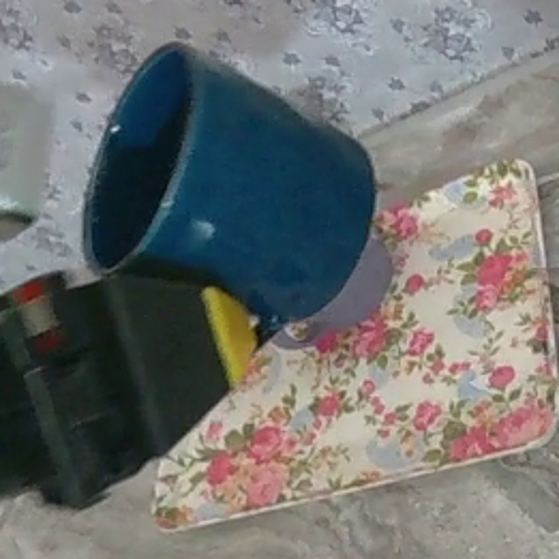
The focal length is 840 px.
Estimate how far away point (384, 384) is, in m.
0.530
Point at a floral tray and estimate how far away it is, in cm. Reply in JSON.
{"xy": [442, 382], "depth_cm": 50.3}
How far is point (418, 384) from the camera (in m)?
0.513
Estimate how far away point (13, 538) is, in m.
0.700
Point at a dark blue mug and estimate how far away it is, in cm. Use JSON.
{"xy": [223, 189], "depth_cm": 27.1}
